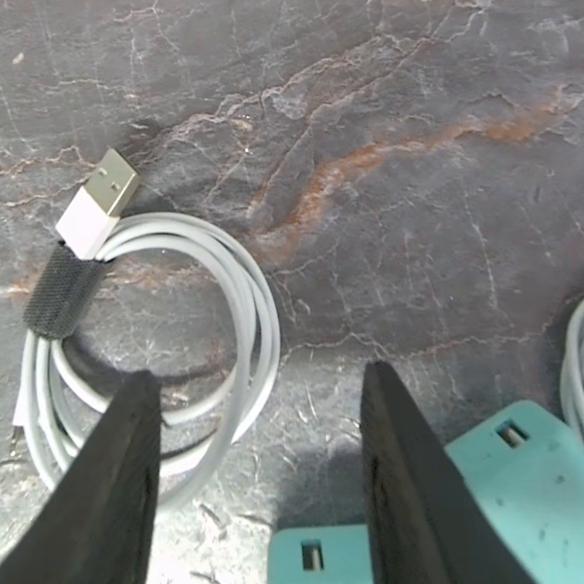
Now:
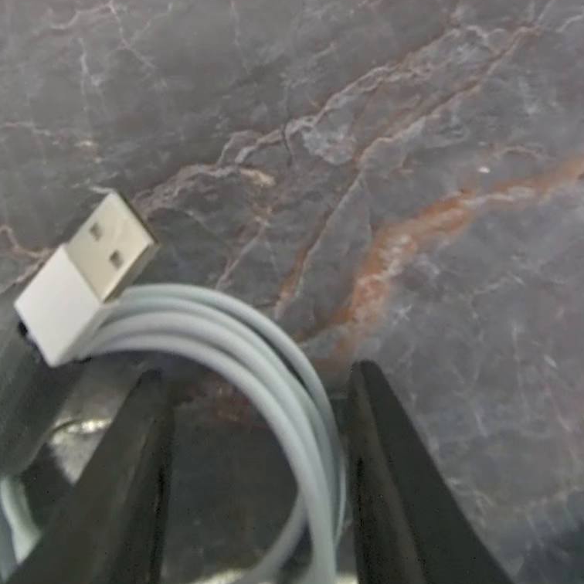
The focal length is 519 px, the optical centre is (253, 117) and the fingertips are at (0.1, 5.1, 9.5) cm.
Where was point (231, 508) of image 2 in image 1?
[209, 341]
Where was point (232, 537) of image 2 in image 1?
[208, 360]
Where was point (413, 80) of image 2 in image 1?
[348, 68]
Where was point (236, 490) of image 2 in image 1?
[213, 329]
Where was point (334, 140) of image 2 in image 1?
[293, 103]
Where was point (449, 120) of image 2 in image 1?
[370, 95]
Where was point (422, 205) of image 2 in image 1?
[349, 149]
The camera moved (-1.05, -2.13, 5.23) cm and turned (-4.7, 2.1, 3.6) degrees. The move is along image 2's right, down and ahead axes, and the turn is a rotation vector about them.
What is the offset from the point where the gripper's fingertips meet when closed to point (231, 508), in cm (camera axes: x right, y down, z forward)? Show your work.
In image 1: (209, 341)
Lens distortion: small
With the camera's turn undone = (209, 341) rotated by (4.7, -2.1, -3.6) degrees = (204, 296)
Shift in y = 296 − 508 = -212 px
Pixels from centre = 296 − 117 = 179 px
Depth = (focal length × move down − pixels from centre × move ahead) ÷ shift = (519 × (-2.13) − 179 × 5.23) ÷ (-212) = (-1105.47 − 936.17) ÷ (-212) = -2041.64 ÷ (-212) = 9.6 cm
Right of the camera ≈ -0.4 cm
Down from the camera ≈ 6.8 cm
From the fingertips = (right, down, depth) − fingertips = (-0.4, 6.8, 9.6) − (0.1, 5.1, 9.5) = (-0.5, 1.7, 0.1) cm
Between the fingers? maybe
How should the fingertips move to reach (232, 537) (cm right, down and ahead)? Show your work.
In image 1: (208, 360)
Lens distortion: small
With the camera's turn undone = (208, 360) rotated by (4.7, -2.1, -3.6) degrees = (204, 313)
Shift in y = 313 − 537 = -224 px
Pixels from centre = 313 − 117 = 196 px
Depth = (focal length × move down − pixels from centre × move ahead) ÷ shift = (519 × (-2.13) − 196 × 5.23) ÷ (-224) = (-1105.47 − 1025.08) ÷ (-224) = -2130.55 ÷ (-224) = 9.5 cm
Right of the camera ≈ -0.4 cm
Down from the camera ≈ 7.2 cm
From the fingertips = (right, down, depth) − fingertips = (-0.4, 7.2, 9.5) − (0.1, 5.1, 9.5) = (-0.5, 2.1, 0.0) cm
Between the fingers? no
